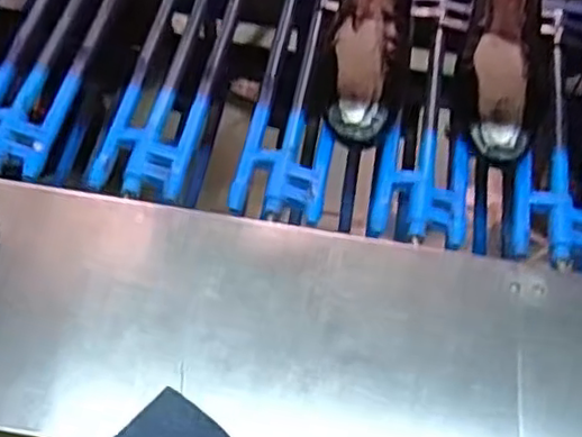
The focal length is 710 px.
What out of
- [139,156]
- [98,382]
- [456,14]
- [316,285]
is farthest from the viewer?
[456,14]

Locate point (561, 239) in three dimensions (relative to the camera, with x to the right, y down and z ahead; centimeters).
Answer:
(27.1, 2.3, 70.6)

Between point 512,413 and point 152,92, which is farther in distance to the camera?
point 152,92

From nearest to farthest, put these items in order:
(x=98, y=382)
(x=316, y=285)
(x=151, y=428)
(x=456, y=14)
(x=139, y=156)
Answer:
(x=151, y=428), (x=98, y=382), (x=316, y=285), (x=139, y=156), (x=456, y=14)

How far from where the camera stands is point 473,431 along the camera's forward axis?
541 mm

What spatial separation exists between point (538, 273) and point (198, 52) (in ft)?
1.54

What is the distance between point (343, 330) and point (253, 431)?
0.12m

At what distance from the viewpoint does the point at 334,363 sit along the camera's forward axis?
22.34 inches

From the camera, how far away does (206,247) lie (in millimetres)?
635

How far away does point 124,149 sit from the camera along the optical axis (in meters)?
0.76

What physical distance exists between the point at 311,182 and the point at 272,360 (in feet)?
0.77

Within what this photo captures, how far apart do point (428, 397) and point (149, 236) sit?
28.1 centimetres

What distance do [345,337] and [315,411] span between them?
7.2 centimetres

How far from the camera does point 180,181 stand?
0.74 m

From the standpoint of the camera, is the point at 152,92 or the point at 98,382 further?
the point at 152,92

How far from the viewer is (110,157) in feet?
2.47

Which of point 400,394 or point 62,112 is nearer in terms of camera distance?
point 400,394

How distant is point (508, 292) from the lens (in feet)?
2.04

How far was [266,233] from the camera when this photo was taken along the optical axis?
0.64 meters

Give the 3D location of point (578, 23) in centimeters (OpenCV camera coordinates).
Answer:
(35.4, -23.6, 90.3)

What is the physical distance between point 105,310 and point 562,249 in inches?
17.34

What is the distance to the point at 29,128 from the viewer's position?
0.78 metres

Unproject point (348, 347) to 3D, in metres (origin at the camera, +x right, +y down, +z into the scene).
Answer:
(0.048, 0.108, 0.578)
